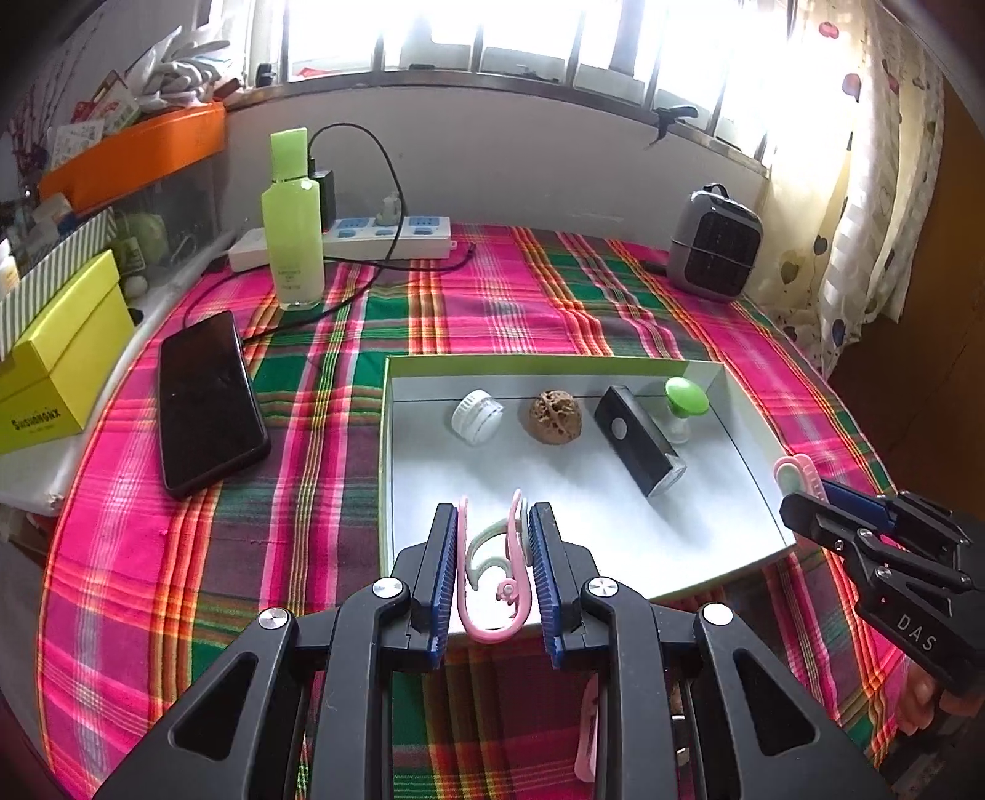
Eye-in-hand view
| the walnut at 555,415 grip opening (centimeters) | 2.9 |
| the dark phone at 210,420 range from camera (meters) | 0.186 |
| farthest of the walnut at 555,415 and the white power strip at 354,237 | white power strip |
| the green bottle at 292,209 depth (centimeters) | 22.6 |
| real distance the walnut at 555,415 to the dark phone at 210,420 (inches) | 8.2 |
